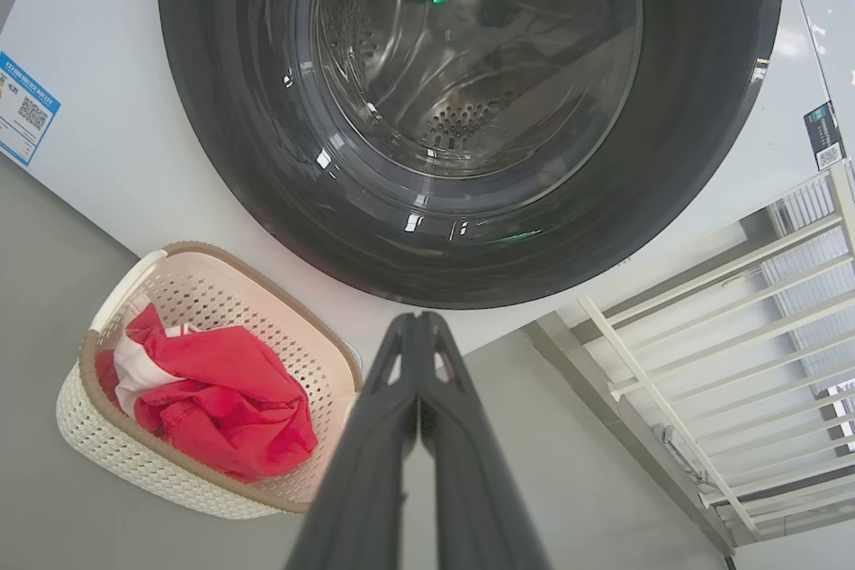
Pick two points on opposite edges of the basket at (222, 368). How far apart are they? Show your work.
True span: about 26.1 cm
Opposite edges: (160, 495), (267, 280)
Span in the image = sqrt((267 - 160)^2 + (495 - 280)^2) = 240 px
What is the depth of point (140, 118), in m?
0.45
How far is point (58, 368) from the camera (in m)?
0.46
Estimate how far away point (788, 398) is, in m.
1.87
